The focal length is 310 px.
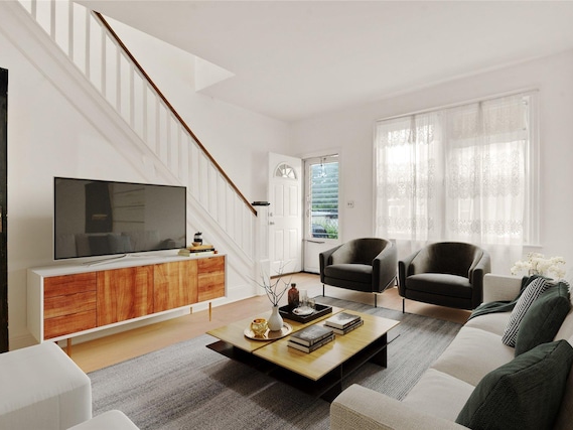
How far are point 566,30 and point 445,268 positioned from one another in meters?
2.64

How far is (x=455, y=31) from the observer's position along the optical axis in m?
2.97

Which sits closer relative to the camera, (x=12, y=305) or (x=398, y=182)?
(x=12, y=305)

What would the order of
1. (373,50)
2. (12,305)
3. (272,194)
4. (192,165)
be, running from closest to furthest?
(12,305), (373,50), (192,165), (272,194)

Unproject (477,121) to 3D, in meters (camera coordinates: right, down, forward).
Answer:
(2.40, -1.17, 3.90)

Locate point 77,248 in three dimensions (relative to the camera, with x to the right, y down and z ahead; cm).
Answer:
(-176, 28, 267)

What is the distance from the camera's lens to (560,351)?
3.09ft

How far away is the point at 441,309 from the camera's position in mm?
3653

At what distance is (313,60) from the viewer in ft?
11.8

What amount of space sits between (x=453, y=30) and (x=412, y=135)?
1629 millimetres

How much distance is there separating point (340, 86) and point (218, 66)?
1.66m

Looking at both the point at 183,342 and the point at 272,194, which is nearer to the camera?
the point at 183,342

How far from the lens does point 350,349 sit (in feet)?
6.33

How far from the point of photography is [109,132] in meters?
3.15

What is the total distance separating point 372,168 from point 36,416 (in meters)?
4.60

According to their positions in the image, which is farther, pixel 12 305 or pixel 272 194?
pixel 272 194

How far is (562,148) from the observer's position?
337cm

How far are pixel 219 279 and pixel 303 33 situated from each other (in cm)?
266

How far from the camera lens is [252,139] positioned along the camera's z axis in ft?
17.8

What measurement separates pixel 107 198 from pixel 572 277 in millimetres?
3598

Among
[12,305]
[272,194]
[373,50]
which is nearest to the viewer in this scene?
[12,305]

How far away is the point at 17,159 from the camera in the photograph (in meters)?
2.65

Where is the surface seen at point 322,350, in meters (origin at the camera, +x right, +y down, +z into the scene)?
(0.22, 0.84, 1.93)
